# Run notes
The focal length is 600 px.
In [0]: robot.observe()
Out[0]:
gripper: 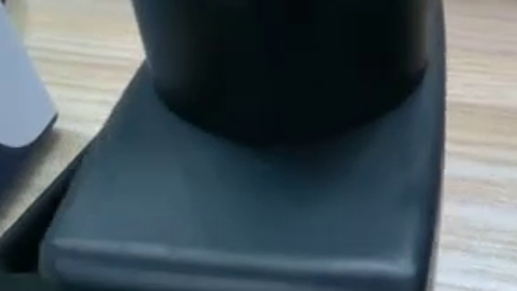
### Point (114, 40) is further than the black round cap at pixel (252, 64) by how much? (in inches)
8.9

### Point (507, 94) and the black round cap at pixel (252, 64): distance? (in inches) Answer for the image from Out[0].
7.6

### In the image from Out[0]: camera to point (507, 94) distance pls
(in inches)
8.8

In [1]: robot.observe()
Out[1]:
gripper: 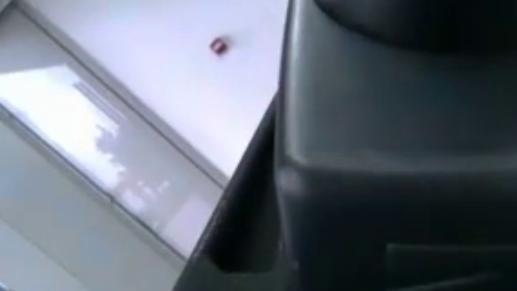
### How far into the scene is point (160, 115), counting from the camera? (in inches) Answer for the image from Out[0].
2.7

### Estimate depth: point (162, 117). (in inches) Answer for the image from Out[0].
2.7

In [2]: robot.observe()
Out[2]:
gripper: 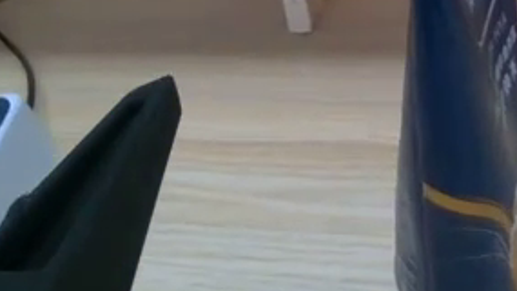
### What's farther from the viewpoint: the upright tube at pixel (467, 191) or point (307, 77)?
point (307, 77)

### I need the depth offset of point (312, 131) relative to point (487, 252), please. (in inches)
7.9

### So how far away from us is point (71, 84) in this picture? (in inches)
19.1

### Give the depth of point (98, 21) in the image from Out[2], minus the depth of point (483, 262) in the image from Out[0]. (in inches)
15.2

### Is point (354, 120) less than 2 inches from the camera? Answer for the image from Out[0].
no

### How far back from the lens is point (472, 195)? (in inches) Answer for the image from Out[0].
7.5

